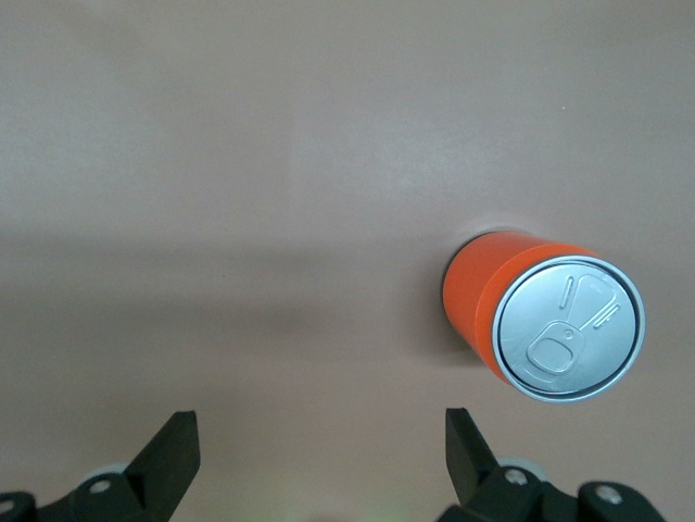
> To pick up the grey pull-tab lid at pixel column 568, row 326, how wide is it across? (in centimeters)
16.1 centimeters
